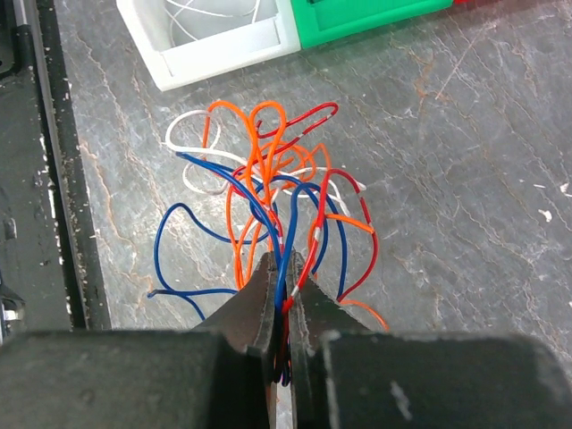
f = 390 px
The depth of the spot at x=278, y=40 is 29.9 centimetres.
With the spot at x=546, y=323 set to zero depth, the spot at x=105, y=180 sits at 6.5 centimetres.
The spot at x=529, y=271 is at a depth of 28.1 centimetres.
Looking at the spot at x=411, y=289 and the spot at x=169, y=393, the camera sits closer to the spot at x=169, y=393.
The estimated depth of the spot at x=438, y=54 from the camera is 31.8 centimetres.
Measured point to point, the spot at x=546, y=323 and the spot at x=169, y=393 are 31.9 centimetres apart.
